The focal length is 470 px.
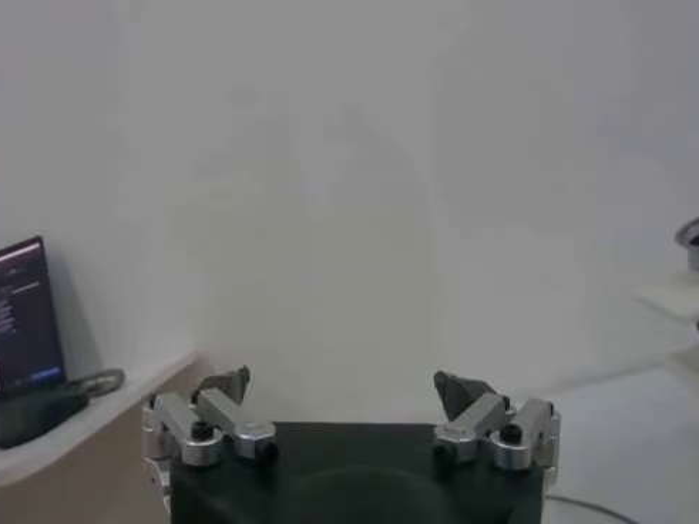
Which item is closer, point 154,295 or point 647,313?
point 647,313

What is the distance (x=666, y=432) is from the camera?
0.487 metres

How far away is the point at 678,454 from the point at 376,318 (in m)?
0.369

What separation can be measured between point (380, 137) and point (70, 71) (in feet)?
1.710

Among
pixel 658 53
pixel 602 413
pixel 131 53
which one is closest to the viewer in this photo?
pixel 602 413

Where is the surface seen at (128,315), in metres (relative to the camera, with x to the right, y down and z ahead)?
(-0.366, 0.088, 0.756)

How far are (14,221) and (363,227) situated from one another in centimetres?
61.1

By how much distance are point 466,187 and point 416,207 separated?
2.79 inches

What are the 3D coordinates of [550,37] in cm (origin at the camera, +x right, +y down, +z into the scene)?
(25.6, -28.6, 61.6)

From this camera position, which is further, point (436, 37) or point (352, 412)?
point (352, 412)

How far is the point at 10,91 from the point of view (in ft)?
2.499

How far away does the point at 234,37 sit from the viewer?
0.684m

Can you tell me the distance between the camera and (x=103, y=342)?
2.524ft

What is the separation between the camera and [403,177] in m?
0.659

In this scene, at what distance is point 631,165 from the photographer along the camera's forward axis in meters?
0.614

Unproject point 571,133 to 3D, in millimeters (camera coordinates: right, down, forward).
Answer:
(285, -165, 621)

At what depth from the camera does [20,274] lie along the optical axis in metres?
0.762

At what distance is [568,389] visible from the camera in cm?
63.9

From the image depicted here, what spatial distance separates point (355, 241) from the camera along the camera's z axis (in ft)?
2.225

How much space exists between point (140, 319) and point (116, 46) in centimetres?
43.6

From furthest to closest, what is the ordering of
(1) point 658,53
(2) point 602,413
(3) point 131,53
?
(3) point 131,53 → (1) point 658,53 → (2) point 602,413

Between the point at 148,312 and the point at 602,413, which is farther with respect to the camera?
the point at 148,312

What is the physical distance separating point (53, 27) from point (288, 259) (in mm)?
545
